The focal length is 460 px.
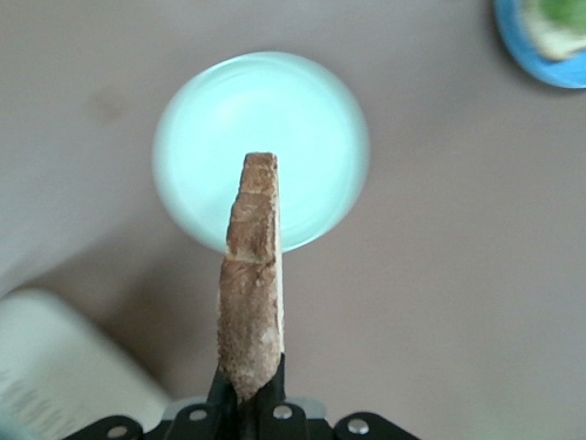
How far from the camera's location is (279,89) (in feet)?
1.462

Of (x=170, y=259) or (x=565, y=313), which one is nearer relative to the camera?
(x=170, y=259)

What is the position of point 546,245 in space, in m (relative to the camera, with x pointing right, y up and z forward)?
(0.301, -0.030, 0.545)

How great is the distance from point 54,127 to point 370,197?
0.332 metres

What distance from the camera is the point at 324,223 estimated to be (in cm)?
48.3

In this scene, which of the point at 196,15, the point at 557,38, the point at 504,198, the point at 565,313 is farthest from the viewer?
the point at 565,313

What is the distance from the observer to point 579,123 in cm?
50.8

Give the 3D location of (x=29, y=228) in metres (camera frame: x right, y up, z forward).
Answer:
(-0.271, -0.009, 0.459)

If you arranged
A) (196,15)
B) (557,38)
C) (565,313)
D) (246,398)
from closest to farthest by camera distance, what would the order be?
1. (246,398)
2. (196,15)
3. (557,38)
4. (565,313)

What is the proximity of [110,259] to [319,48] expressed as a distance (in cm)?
30.9

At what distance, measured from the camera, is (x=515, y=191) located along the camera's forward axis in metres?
0.520

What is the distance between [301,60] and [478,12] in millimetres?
190

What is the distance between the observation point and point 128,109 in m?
0.440

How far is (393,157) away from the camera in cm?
49.1

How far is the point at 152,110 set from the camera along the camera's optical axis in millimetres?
444

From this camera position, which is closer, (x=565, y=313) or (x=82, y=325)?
(x=82, y=325)

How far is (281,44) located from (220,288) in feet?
1.195

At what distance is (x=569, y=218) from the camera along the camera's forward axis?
53.9 centimetres

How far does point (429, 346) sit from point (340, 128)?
0.293 metres

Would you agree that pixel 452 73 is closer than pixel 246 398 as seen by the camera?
No

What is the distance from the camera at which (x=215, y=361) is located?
0.531m

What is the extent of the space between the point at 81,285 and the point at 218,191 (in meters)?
0.182

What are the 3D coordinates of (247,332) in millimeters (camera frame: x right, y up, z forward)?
(-13, -32, 131)
